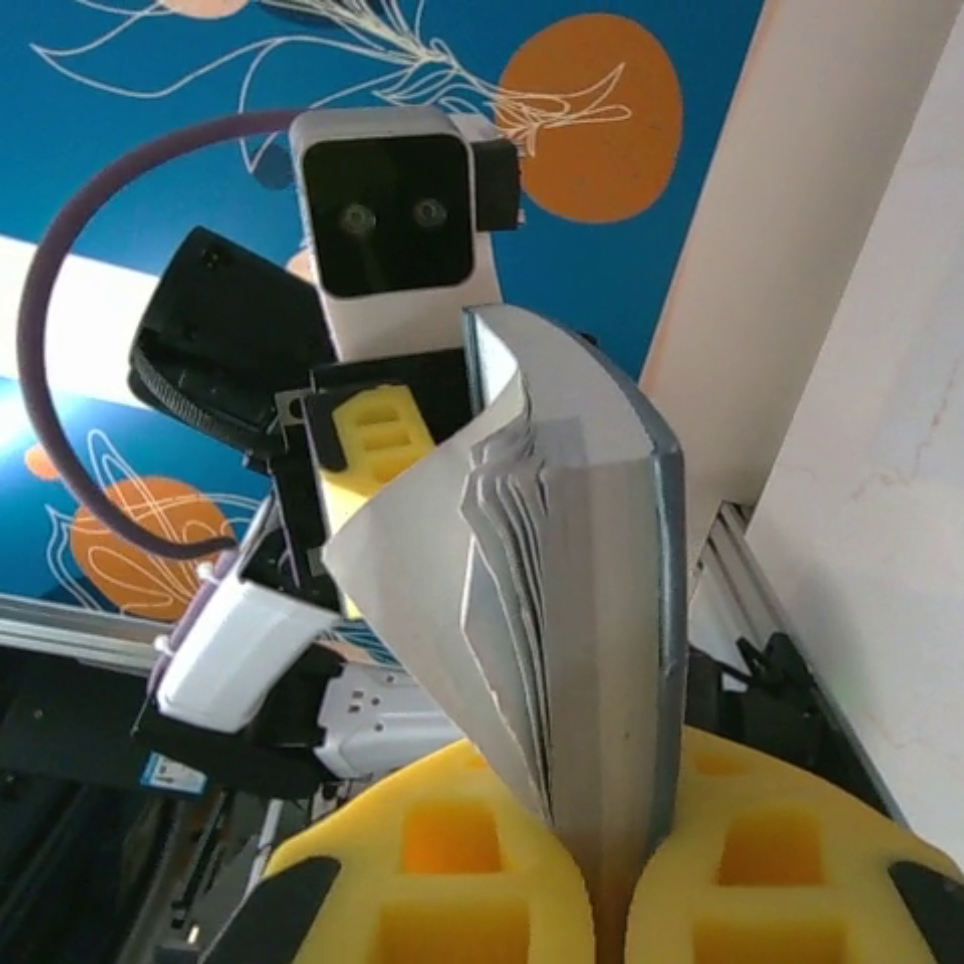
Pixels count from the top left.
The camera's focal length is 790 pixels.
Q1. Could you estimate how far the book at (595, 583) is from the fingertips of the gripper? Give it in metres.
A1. 0.036

